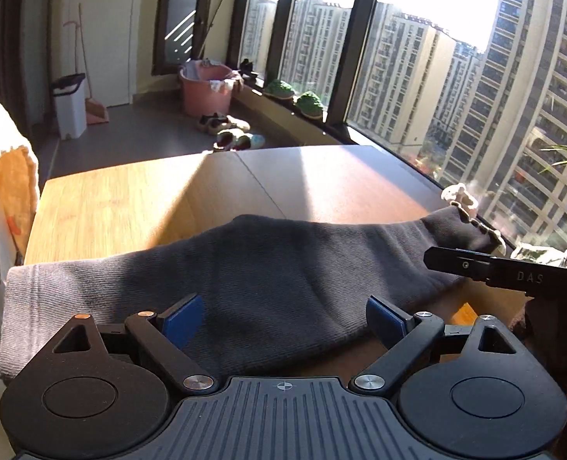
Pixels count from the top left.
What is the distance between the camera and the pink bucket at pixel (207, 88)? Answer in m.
about 1.681 m

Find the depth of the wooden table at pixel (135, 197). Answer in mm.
about 261 mm

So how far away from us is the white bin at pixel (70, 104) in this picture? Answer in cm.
about 126.2 cm

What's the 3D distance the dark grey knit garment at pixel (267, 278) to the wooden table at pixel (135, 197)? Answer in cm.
about 16.0 cm

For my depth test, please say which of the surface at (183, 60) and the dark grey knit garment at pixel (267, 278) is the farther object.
the surface at (183, 60)

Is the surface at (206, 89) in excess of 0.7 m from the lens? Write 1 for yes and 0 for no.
1

